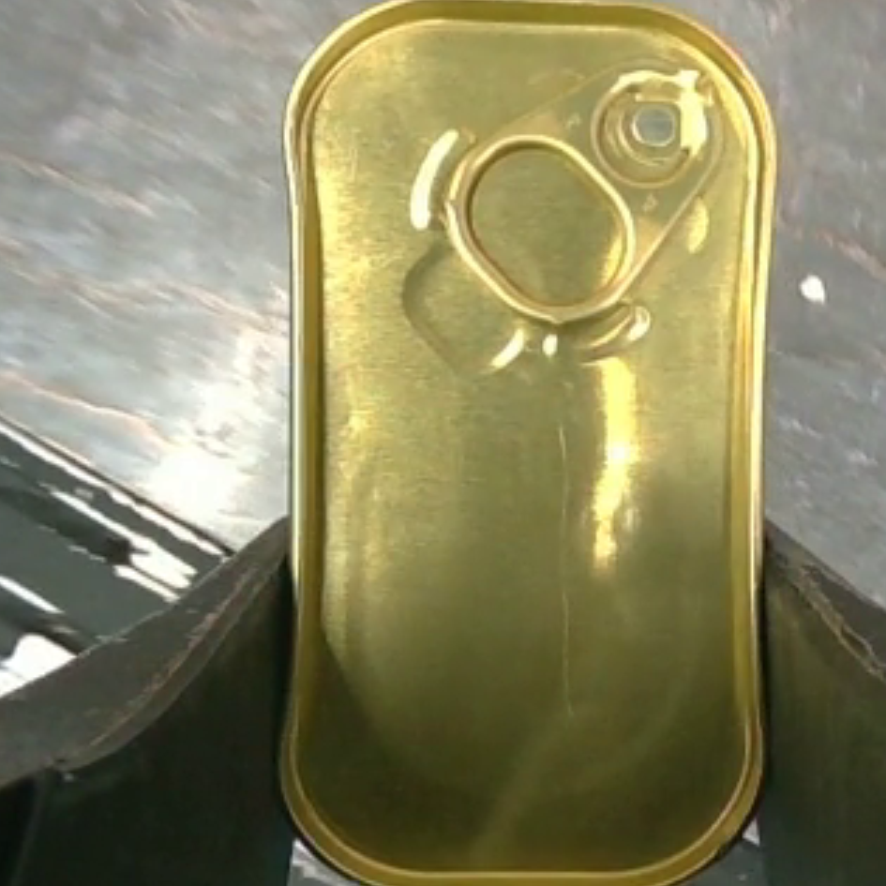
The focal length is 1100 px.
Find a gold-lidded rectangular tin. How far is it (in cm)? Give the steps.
Position in the image: (530, 178)
Endpoints: (296, 446), (757, 450)
Size in the image = √((757 - 296)² + (450 - 446)²) = 461 px
Real size ≈ 5.5 cm
Distance from the camera = focal length · real size / size in the image = 1100 · 5.5 / 461 = 13.1 cm
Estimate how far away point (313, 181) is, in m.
0.13
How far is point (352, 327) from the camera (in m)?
0.13
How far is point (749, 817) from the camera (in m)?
0.12
